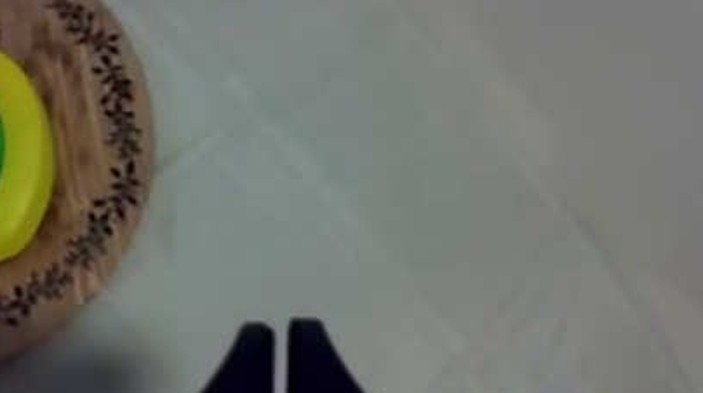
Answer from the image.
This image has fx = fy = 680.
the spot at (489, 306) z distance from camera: 19.9 inches
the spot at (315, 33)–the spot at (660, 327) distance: 16.6 inches
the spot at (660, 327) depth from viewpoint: 23.5 inches
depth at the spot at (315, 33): 20.6 inches
